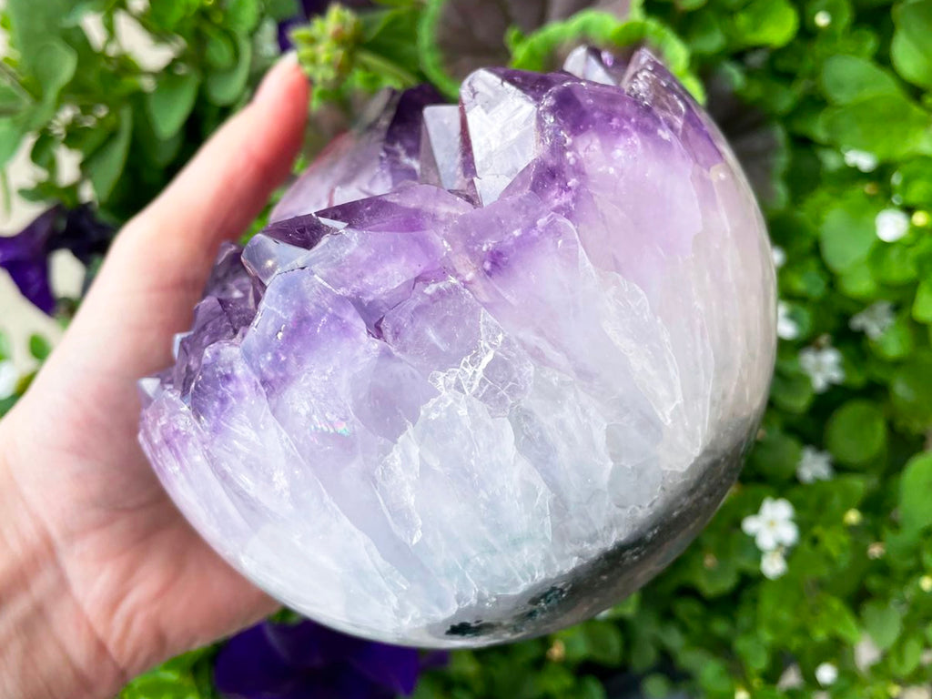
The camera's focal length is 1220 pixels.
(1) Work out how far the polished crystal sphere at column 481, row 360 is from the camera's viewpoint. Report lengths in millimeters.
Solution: Around 219 mm.
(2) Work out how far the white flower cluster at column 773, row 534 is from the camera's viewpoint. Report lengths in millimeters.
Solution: Around 343 mm.
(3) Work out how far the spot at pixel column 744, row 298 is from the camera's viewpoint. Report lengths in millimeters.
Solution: Around 236 mm.
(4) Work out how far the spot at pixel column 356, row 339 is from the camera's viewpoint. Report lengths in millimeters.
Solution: Around 219 mm.
